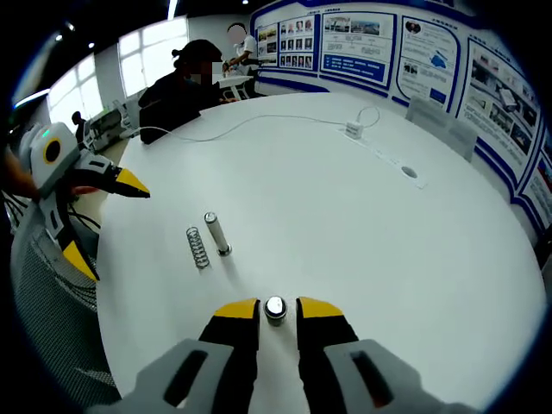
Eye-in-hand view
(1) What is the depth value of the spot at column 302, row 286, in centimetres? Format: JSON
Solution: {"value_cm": 16.8}
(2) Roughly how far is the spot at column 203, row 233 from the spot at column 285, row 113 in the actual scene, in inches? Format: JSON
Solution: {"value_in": 18.7}
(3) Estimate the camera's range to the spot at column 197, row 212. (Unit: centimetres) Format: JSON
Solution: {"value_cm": 23.3}
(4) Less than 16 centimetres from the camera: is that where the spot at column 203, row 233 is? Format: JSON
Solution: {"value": false}
